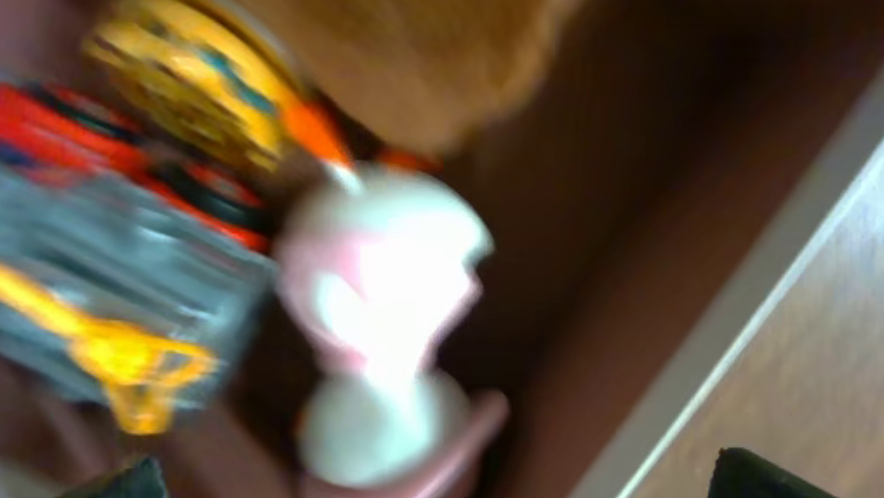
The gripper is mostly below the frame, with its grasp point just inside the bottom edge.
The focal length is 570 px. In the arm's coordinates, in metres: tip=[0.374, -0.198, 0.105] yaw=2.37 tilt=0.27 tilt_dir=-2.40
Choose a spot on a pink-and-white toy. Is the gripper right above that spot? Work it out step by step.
Pink-and-white toy: pixel (383, 244)
Spot straight below the gripper: (438, 352)
Gap right in the picture ≈ -0.015 m
Gap up in the picture ≈ 0.033 m
Picture right, in the arm's axes = (cos(yaw), sin(yaw)) = (cos(2.37), sin(2.37)) = (-0.717, 0.697)
Picture up, in the arm's axes = (-sin(yaw), cos(yaw)) = (-0.697, -0.717)
Move = gap right * picture right + gap up * picture up = -0.015 * (-0.717, 0.697) + 0.033 * (-0.697, -0.717) = (-0.012, -0.034) m
Goal = tip + move = (0.374, -0.198) + (-0.012, -0.034) = (0.362, -0.232) m
Distance to move = sqrt((-0.012)^2 + (-0.034)^2) = 0.036 m
Lined up (within 0.02 m)? 0.036 >= 0.02, so no
